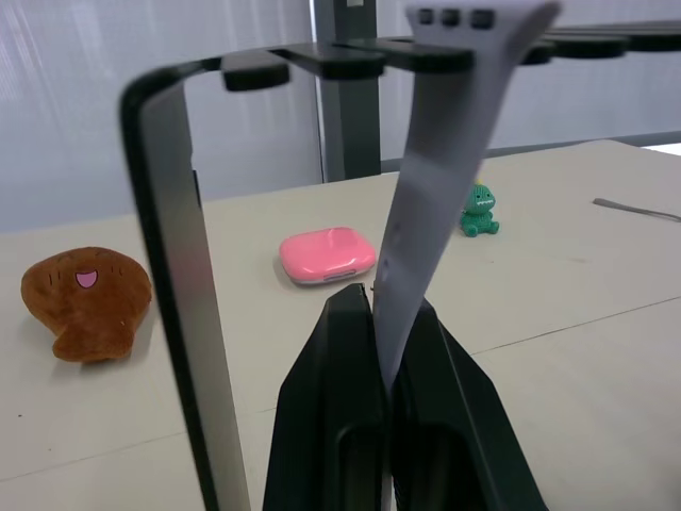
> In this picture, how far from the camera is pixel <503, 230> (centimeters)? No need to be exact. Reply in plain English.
Somewhere near 43 cm.
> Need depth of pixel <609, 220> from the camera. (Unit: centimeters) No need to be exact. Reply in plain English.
Somewhere near 44 cm.
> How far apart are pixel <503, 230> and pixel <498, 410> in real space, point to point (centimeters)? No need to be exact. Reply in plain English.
About 40 cm apart.
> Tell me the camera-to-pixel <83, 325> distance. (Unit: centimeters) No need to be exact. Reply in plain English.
Maybe 27 cm.
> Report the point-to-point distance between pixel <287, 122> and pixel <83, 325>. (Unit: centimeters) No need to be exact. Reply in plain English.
61 cm
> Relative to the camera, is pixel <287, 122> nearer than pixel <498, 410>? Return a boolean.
False
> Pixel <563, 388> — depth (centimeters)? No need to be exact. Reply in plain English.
About 24 cm.
